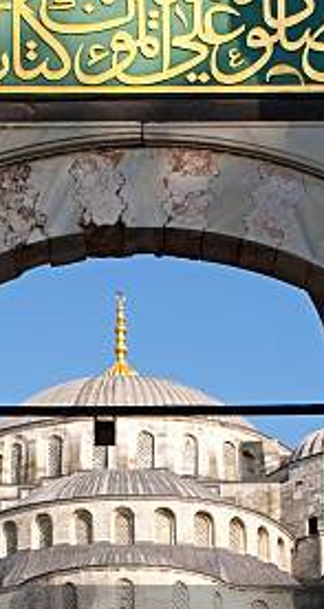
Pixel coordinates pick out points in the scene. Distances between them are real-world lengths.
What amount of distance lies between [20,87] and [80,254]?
63 cm

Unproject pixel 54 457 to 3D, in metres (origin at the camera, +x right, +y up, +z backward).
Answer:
(-3.36, -4.76, -71.76)

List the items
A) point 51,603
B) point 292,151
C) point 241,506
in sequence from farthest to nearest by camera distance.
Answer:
point 241,506 > point 51,603 > point 292,151

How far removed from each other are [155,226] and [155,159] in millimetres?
224

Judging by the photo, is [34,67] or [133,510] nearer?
[34,67]

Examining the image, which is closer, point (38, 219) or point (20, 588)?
point (38, 219)

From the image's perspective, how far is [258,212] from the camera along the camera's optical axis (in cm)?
784

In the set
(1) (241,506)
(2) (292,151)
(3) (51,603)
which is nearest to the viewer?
(2) (292,151)

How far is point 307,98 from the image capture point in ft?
25.8

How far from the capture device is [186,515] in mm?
63137

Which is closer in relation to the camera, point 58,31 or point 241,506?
point 58,31

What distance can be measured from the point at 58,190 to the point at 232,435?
218 ft

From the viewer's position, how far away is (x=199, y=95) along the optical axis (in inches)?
311

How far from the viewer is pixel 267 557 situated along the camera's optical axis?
65.7m

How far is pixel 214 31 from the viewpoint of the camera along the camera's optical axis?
793cm

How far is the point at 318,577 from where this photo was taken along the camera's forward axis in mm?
64293

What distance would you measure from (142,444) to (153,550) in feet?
42.3

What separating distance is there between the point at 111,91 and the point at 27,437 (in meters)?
65.0

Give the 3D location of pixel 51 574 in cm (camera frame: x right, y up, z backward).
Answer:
(-271, -663, -5652)

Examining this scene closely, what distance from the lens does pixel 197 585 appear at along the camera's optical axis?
56134mm

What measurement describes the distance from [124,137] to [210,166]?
307 millimetres

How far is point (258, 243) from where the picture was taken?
7.84 metres

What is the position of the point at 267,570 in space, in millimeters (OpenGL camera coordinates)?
(2783, -6976, -60525)
